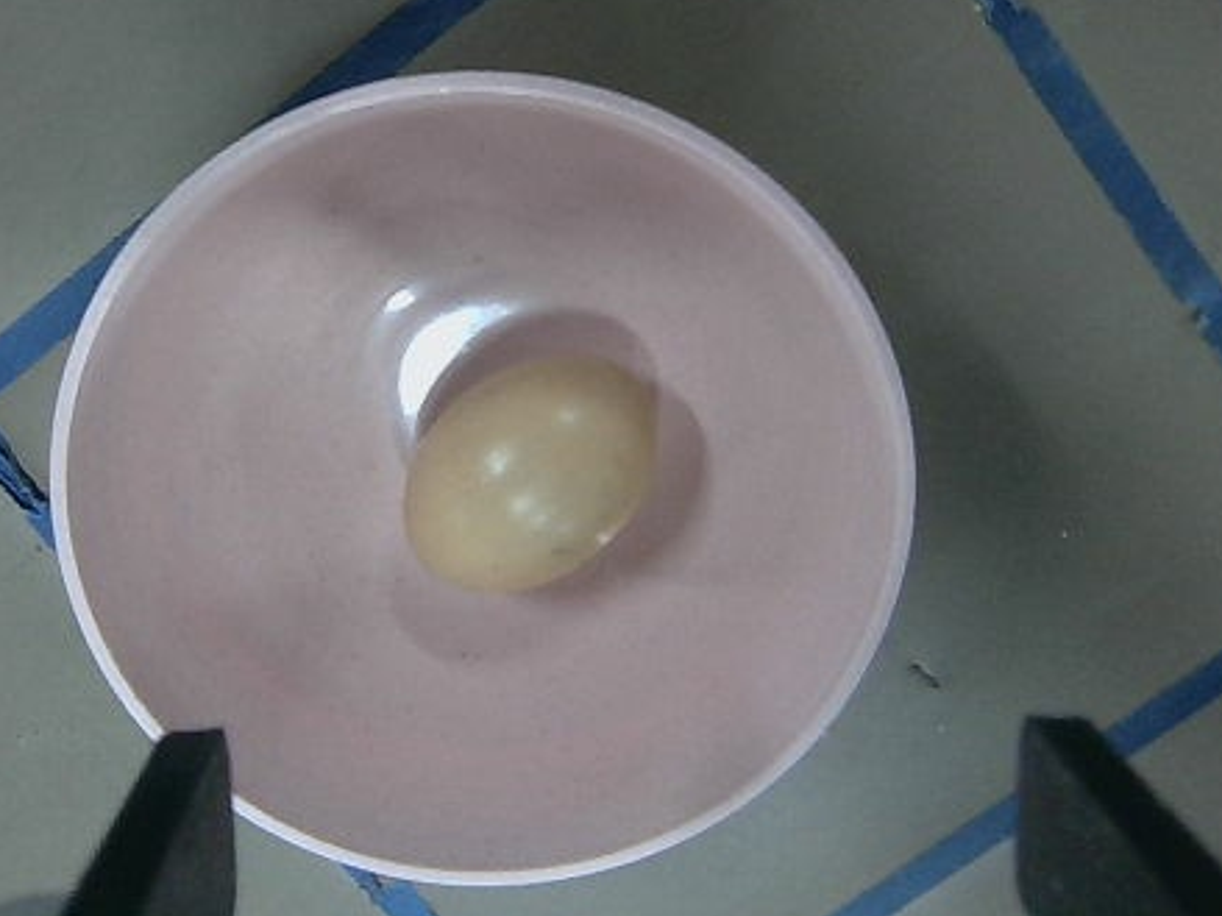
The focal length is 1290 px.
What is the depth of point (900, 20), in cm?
27.3
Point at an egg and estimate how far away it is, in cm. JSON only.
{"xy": [535, 466], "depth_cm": 25.1}
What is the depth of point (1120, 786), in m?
0.127
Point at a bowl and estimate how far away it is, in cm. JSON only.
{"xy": [405, 238], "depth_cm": 27.1}
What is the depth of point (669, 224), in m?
0.257
